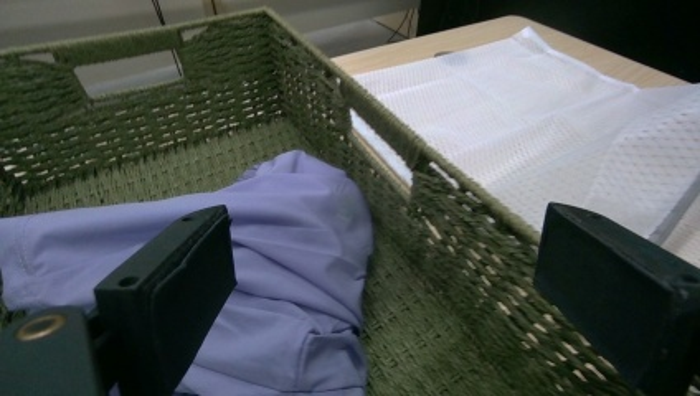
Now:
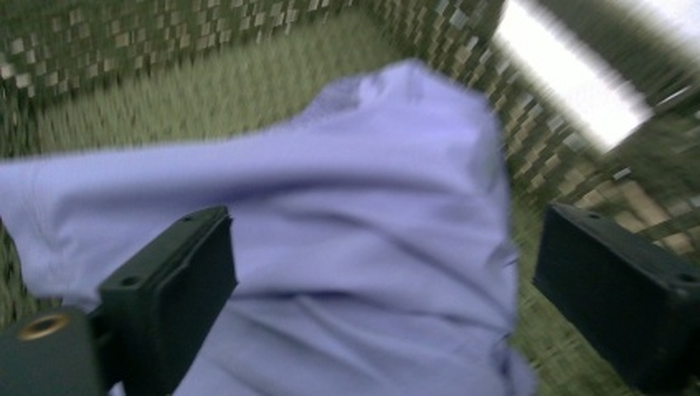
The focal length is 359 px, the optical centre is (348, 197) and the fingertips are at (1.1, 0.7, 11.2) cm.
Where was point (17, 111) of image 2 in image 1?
[11, 196]
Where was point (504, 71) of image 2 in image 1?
[358, 155]
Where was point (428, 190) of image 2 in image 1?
[293, 223]
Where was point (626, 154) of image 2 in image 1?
[415, 199]
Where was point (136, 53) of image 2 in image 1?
[111, 152]
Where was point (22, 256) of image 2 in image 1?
[5, 279]
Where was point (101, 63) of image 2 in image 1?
[83, 159]
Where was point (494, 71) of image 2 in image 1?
[354, 156]
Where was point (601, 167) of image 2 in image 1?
[410, 209]
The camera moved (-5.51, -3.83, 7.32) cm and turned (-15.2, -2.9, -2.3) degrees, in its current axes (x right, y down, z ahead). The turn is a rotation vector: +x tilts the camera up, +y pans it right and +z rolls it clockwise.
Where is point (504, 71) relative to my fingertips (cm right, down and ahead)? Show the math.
Match in image 1: (358, 155)
Lens distortion: small
Corrected for the turn = (358, 155) rotated by (15.2, 2.9, 2.3) degrees = (381, 53)
Disparity in x = 381 - 504 = -123 px
Pixels from centre = 381 - 348 = 33 px
Depth = (focal length * move right - pixels from centre * move ahead) / disparity = (359 * (-5.51) - 33 * 7.32) / (-123) = (-1978.09 - 241.56) / (-123) = -2219.65 / (-123) = 18.0 cm
Right of the camera = (x - centre x) * depth / focal length = (504 - 348) * 18.0 / 359 = 7.8 cm
Down from the camera = (y - centre y) * depth / focal length = (71 - 197) * 18.0 / 359 = -6.3 cm
Offset = (right, down, depth) - fingertips = (7.8, -6.3, 18.0) - (1.1, 0.7, 11.2) = (6.7, -7.0, 6.8) cm
Between the fingers? no
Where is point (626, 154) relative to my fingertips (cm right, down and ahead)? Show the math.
Match in image 1: (415, 199)
Lens distortion: small
Corrected for the turn = (415, 199) rotated by (15.2, 2.9, 2.3) degrees = (439, 104)
Disparity in x = 439 - 626 = -187 px
Pixels from centre = 439 - 348 = 91 px
Depth = (focal length * move right - pixels from centre * move ahead) / disparity = (359 * (-5.51) - 91 * 7.32) / (-187) = (-1978.09 - 666.12) / (-187) = -2644.21 / (-187) = 14.1 cm
Right of the camera ~ 11.1 cm
Down from the camera ~ -1.7 cm
Offset = (right, down, depth) - fingertips = (11.1, -1.7, 14.1) - (1.1, 0.7, 11.2) = (10.0, -2.4, 2.9) cm
Between the fingers? no
